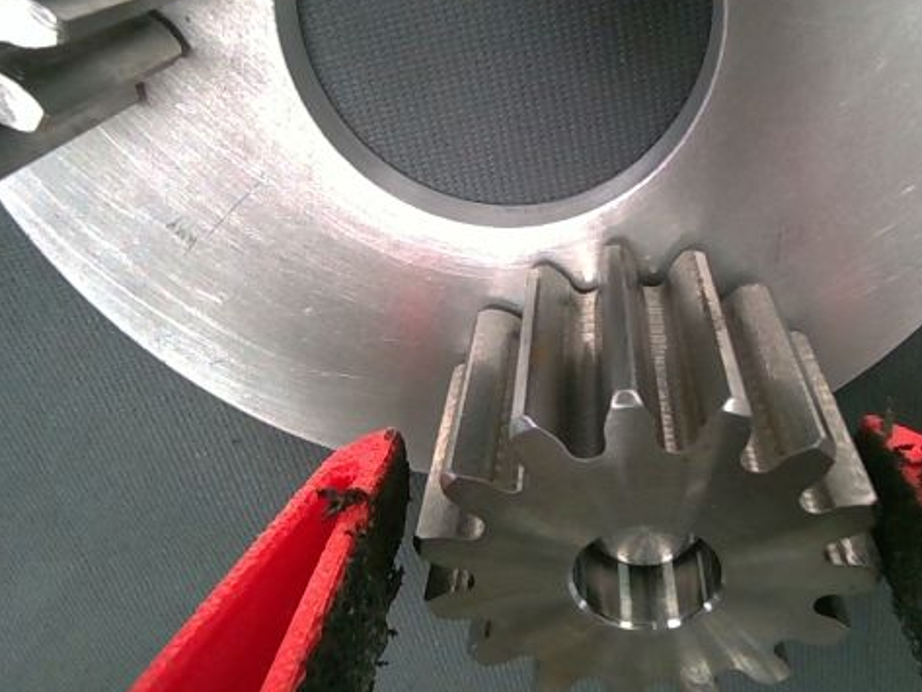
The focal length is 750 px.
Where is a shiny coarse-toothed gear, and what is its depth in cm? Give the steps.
Pixel: (648, 499)
Edges: (431, 476), (866, 476)
Apparent span = 866 - 431 = 435 px
Real span ≈ 4.5 cm
Depth = focal length · real span / apparent span = 750 · 4.5 / 435 = 7.8 cm
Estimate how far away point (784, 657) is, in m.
0.09
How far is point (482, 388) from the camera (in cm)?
8.6
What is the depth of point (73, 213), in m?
0.10
